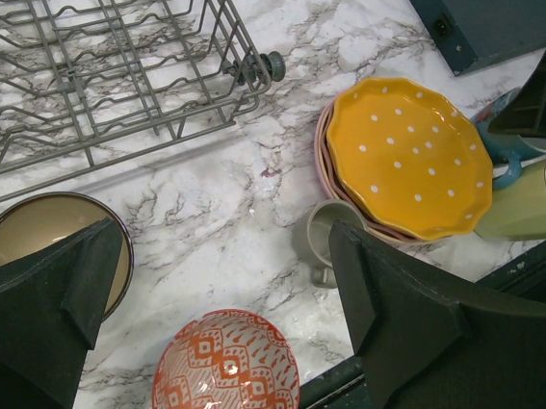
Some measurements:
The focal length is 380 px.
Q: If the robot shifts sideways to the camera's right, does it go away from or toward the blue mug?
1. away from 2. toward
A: 2. toward
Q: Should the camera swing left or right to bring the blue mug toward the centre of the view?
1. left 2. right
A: 2. right
